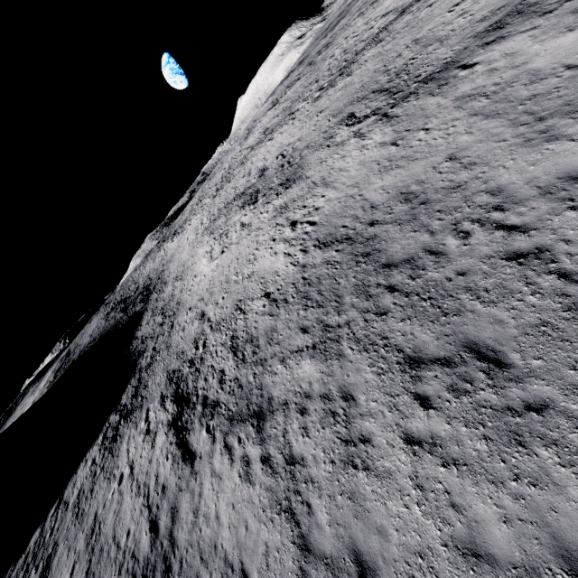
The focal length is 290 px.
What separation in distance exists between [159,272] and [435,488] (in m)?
54.7

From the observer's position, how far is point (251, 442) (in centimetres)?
1121

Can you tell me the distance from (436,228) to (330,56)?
44.5 metres

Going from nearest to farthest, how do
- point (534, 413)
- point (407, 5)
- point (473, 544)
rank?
point (473, 544) → point (534, 413) → point (407, 5)

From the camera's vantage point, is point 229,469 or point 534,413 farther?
point 229,469

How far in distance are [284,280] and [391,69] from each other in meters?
18.9

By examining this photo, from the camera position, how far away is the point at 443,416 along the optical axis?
7215 mm

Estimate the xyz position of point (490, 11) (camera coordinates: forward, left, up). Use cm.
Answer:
(1616, -1128, 1553)

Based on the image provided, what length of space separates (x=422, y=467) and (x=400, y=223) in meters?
8.82

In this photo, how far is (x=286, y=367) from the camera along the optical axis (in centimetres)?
1215

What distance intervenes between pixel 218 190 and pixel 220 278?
35.1 metres

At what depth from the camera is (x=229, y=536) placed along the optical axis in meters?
9.53

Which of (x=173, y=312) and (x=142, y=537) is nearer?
(x=142, y=537)

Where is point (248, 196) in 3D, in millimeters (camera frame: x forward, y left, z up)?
(32406, 4506, 10380)

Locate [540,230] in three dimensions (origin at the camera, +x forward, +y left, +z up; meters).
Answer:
(8.09, -7.04, 1.63)

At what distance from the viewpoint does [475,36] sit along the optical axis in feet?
52.1

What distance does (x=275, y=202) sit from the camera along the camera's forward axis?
78.9 ft

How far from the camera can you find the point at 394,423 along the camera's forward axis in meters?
7.94

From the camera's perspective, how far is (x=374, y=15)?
3525 cm

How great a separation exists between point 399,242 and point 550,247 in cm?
466

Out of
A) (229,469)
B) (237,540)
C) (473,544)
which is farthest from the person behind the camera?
(229,469)

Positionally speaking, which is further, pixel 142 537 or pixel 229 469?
pixel 142 537

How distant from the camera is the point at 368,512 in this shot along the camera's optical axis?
7.19 meters
